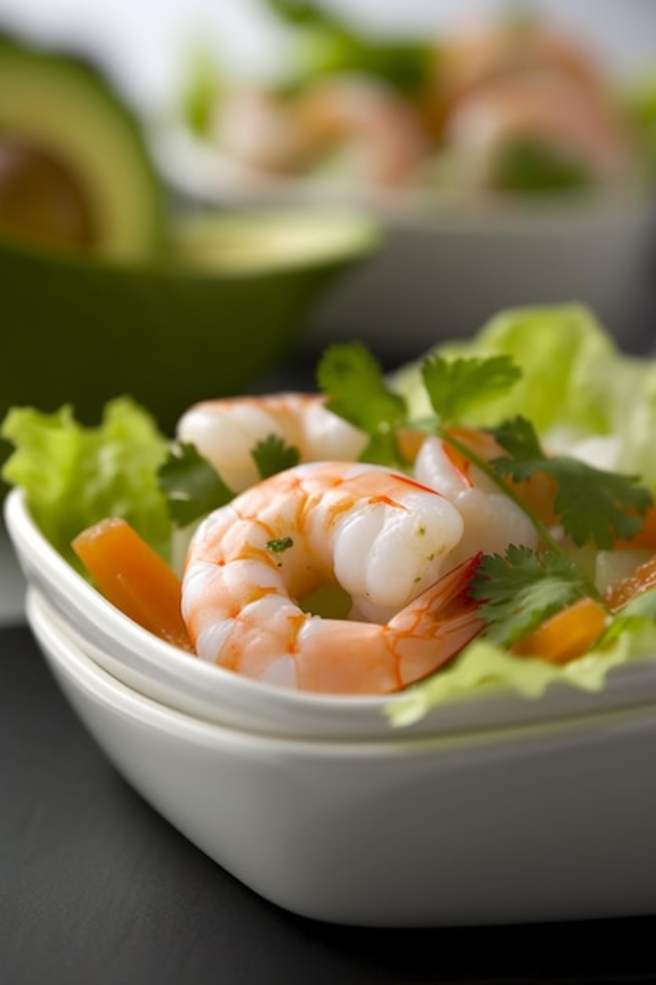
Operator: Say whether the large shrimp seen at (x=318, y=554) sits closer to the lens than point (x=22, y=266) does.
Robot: Yes
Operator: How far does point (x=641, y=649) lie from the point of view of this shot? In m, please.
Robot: Around 0.461 m
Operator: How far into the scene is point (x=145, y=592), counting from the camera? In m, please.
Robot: Around 0.507 m
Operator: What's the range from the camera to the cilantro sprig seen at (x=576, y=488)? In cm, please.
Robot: Around 52.6 cm
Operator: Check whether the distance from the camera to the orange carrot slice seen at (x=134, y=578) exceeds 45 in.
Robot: No
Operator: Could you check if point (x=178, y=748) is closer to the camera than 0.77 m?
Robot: Yes
